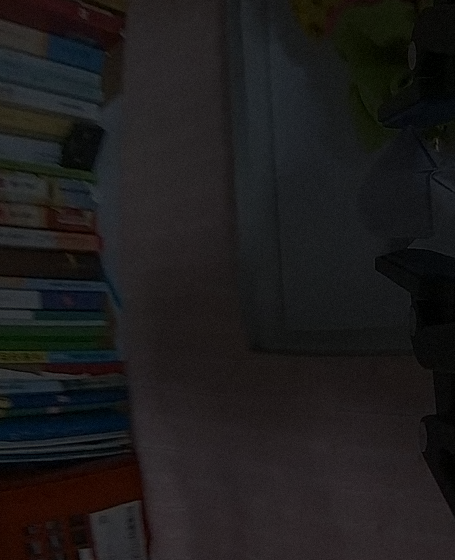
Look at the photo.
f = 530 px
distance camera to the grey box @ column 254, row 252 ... 27.7 cm
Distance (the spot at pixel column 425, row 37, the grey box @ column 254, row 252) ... 19.4 cm
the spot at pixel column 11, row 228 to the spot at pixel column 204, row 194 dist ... 15.1 cm
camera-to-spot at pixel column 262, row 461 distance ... 30.0 cm
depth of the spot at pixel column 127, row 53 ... 40.3 cm
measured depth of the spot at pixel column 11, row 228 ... 37.1 cm
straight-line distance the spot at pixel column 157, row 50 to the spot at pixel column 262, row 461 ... 30.0 cm
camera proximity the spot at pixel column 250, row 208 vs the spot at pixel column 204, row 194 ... the spot at pixel column 250, row 208
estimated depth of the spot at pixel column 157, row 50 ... 37.5 cm
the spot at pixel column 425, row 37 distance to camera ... 8.6 cm
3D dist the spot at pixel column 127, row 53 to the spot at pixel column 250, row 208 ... 21.5 cm
